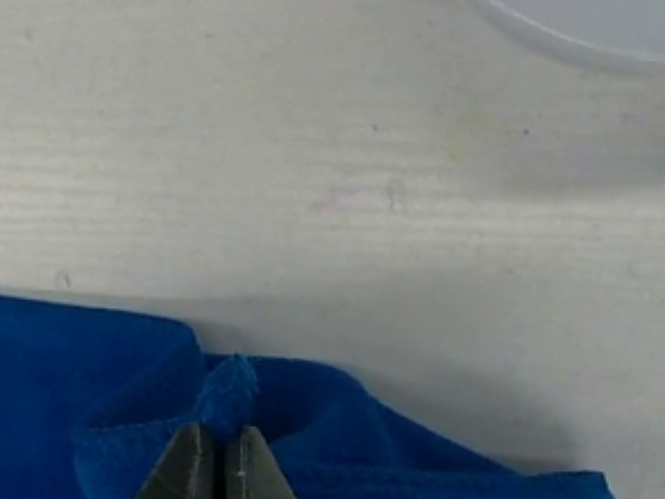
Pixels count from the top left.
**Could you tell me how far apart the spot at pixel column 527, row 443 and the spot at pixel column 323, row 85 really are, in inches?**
4.0

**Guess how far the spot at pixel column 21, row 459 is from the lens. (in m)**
0.231

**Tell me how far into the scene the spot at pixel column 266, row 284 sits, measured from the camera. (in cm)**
22.7

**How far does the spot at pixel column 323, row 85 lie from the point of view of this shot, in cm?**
22.7

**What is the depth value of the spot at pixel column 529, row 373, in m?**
0.220

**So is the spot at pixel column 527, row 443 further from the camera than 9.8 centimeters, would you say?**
yep

